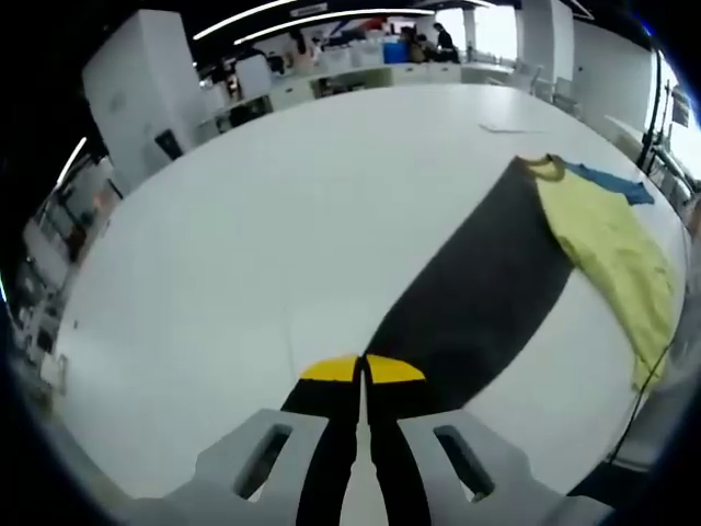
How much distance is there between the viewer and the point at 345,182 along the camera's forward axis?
333 millimetres

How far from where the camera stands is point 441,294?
19.4 centimetres

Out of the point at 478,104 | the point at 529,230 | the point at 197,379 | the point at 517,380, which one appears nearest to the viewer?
the point at 517,380

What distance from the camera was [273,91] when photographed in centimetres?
162.9

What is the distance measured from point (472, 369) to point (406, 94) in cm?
84.4

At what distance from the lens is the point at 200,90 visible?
1.778m

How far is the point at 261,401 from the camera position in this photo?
0.157m

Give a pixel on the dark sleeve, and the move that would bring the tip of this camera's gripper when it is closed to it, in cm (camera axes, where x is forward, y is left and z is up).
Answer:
(482, 296), offset (5.8, -11.1, 1.5)

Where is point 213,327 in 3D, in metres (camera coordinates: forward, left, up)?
(0.210, 0.160, -0.077)

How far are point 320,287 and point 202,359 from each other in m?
0.155

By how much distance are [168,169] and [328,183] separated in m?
0.930

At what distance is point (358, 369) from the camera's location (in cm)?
9.4

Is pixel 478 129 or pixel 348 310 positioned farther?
pixel 478 129

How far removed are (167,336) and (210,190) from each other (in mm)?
341

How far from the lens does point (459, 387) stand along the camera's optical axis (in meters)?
0.141

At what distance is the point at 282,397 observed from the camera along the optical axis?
15.9 cm

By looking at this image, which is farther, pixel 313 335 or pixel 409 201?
pixel 409 201

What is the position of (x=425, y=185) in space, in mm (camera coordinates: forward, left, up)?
(301, -91, 97)
